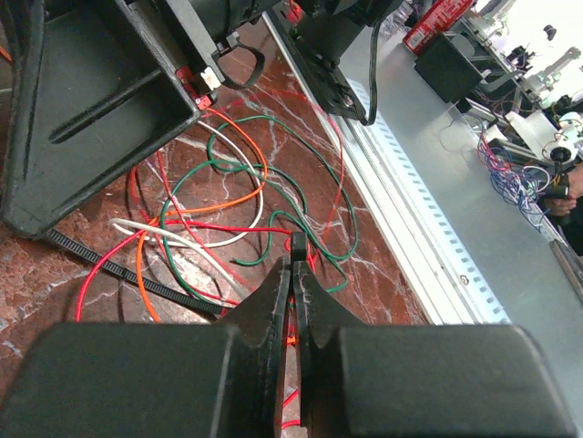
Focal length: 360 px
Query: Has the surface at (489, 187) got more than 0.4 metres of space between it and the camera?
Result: Yes.
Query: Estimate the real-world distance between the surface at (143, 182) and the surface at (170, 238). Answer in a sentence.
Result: The actual distance between the surface at (143, 182) and the surface at (170, 238) is close to 0.043 metres.
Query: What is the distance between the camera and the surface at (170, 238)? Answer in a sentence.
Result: Relative to the camera, the surface at (170, 238) sits at a depth of 0.170 metres.
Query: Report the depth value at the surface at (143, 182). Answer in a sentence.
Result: Along the camera's viewing axis, the surface at (143, 182) is 0.192 metres out.
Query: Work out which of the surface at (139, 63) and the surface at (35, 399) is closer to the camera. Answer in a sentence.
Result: Of the surface at (139, 63) and the surface at (35, 399), the camera is closer to the surface at (35, 399).
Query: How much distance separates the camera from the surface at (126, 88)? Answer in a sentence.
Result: From where the picture was taken, the surface at (126, 88) is about 0.135 metres away.
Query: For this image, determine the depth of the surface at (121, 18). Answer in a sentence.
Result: Relative to the camera, the surface at (121, 18) sits at a depth of 0.131 metres.
